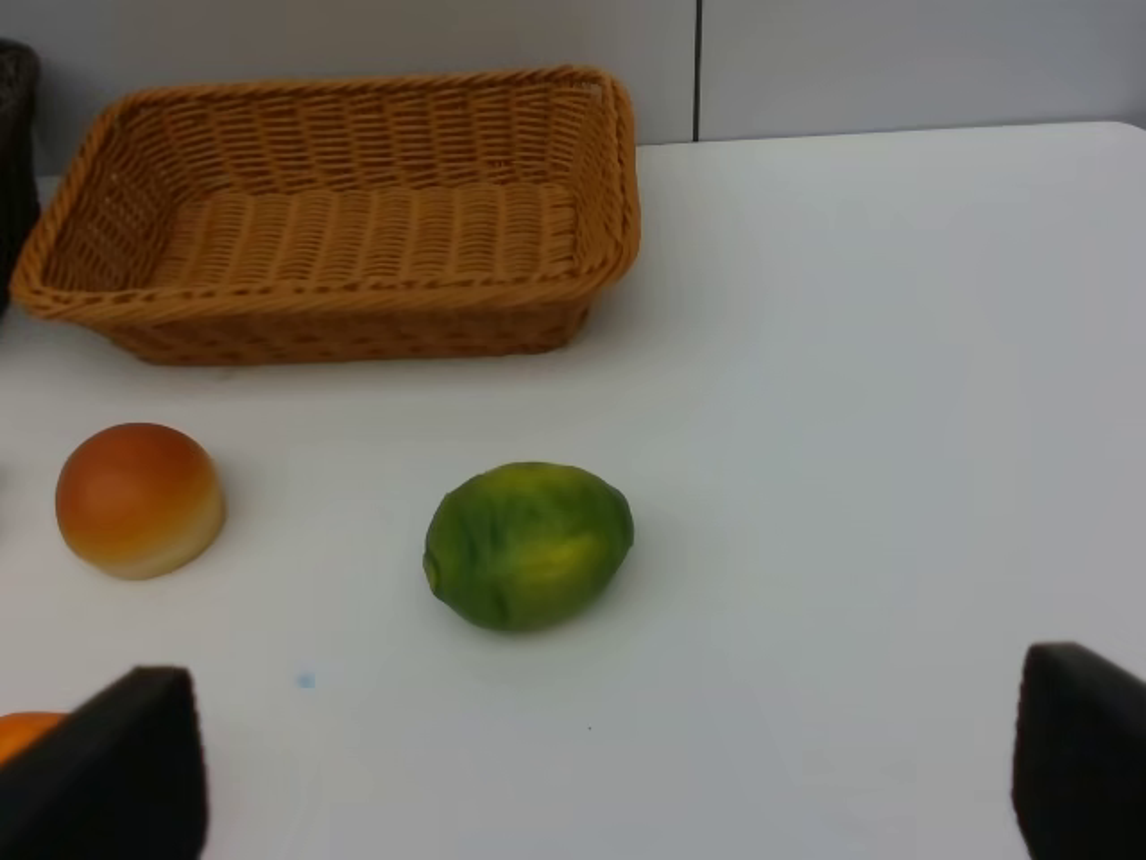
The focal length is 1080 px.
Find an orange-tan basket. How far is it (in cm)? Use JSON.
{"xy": [332, 224], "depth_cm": 62.5}
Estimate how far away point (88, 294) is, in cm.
49.3
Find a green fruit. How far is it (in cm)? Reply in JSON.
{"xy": [529, 545], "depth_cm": 39.8}
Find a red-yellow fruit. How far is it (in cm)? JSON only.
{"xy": [138, 498], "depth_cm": 43.8}
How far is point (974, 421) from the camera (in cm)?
49.8
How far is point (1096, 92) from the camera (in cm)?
64.0
